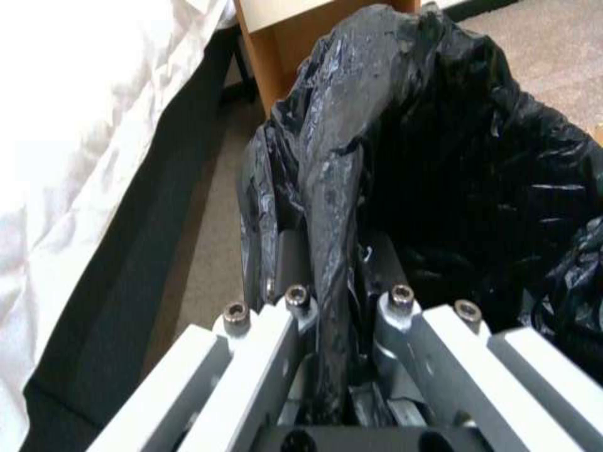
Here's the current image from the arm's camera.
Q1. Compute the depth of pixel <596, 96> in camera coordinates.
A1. 68.2 centimeters

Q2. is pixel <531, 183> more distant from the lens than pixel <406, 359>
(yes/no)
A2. Yes

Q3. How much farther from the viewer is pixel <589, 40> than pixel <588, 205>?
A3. 61.7 centimeters

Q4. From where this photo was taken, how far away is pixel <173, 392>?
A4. 7.0 centimeters

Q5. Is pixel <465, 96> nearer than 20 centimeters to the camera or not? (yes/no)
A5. Yes

